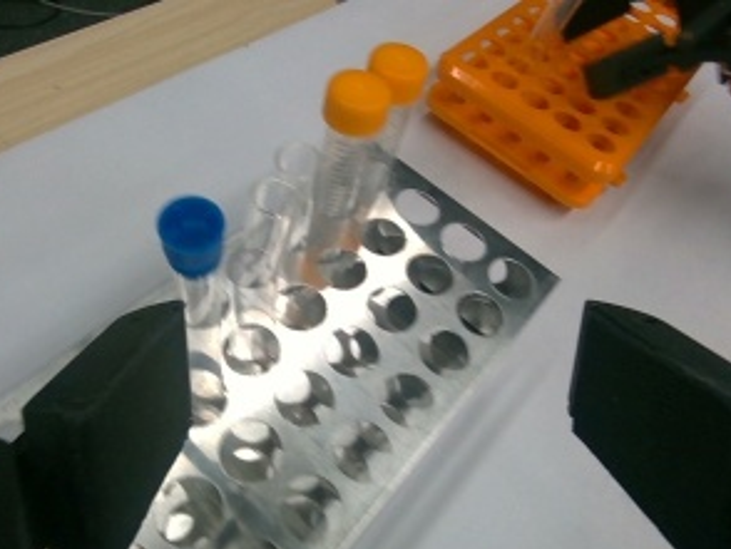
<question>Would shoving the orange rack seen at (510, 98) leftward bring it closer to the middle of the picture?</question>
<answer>yes</answer>
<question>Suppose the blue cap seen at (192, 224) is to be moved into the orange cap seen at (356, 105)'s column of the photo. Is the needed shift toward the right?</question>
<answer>yes</answer>
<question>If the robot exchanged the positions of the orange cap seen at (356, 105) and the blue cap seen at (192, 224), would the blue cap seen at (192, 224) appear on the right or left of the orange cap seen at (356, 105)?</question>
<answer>right</answer>
